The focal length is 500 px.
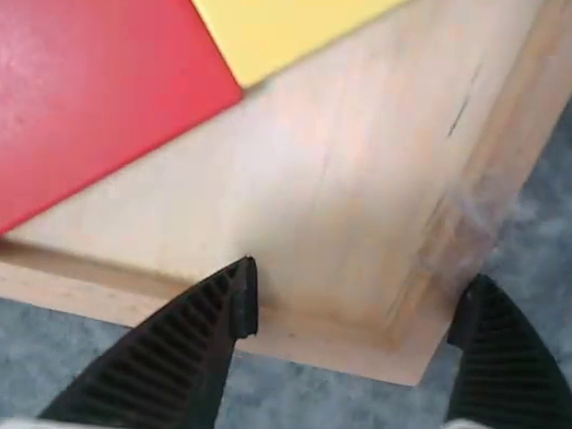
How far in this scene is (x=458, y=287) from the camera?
0.129m

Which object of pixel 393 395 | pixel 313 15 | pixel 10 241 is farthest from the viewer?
pixel 393 395

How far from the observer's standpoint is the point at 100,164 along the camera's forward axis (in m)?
0.117

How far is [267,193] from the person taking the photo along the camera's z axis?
12.4cm

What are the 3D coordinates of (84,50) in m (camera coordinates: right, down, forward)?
(-0.045, -0.036, 0.108)

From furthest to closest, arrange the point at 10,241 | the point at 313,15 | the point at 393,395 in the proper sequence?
the point at 393,395 → the point at 10,241 → the point at 313,15

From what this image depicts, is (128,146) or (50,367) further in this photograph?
(50,367)

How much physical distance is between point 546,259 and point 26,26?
13.9cm

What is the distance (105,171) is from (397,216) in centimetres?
7.3

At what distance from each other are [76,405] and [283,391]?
79 mm

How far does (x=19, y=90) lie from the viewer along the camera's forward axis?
0.111m

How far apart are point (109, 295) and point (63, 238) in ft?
0.062

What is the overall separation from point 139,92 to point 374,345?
0.294 ft

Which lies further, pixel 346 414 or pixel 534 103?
pixel 346 414

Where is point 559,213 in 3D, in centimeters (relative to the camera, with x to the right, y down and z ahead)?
(6.9, 0.0, 12.9)

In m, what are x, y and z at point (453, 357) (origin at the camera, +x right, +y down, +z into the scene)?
(0.048, 0.041, 0.146)

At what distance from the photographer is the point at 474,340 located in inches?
3.93

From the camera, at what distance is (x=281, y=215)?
12.7 centimetres

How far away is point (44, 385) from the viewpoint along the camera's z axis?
144mm

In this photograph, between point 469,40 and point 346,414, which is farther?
point 346,414

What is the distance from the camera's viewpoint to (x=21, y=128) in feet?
0.375

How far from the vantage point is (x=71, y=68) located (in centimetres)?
10.9

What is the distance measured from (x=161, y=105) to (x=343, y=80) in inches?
1.66
